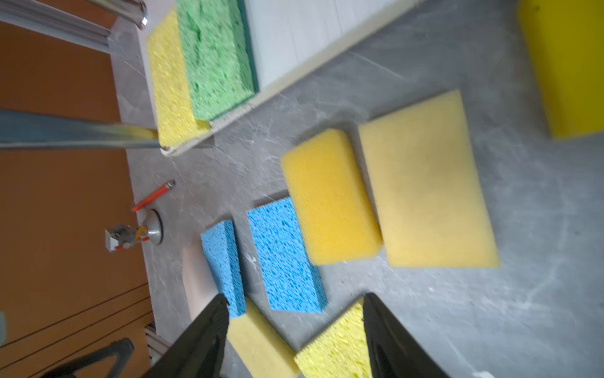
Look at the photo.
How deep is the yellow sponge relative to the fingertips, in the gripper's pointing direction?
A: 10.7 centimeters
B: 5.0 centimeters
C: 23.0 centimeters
A
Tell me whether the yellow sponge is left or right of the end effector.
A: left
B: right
B
